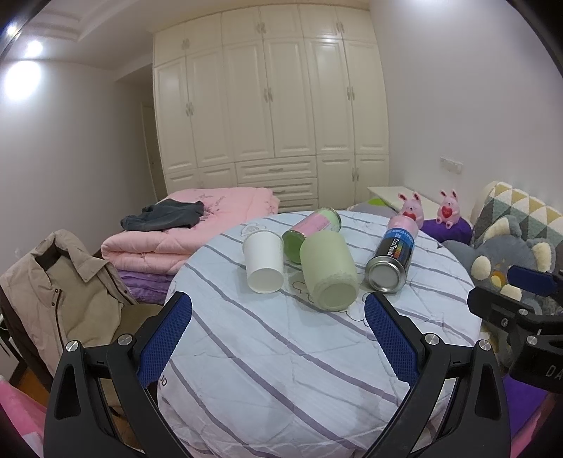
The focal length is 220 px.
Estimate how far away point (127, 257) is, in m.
0.936
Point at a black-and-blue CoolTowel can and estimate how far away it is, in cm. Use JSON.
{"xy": [386, 269], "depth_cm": 26.4}
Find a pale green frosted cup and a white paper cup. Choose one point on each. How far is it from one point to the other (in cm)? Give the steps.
Pale green frosted cup: at (327, 263), depth ≈ 26.5 cm
White paper cup: at (263, 247), depth ≈ 32.7 cm
Gap in the image plane ≈ 8.5 cm
Depth gap = 32.7 − 26.5 = 6.2 cm
Straight-line distance = √(gap in the image plane² + depth gap²) = √(8.5² + 6.2²) = 10.5 cm
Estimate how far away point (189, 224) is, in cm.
100.8
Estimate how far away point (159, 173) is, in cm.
331.3
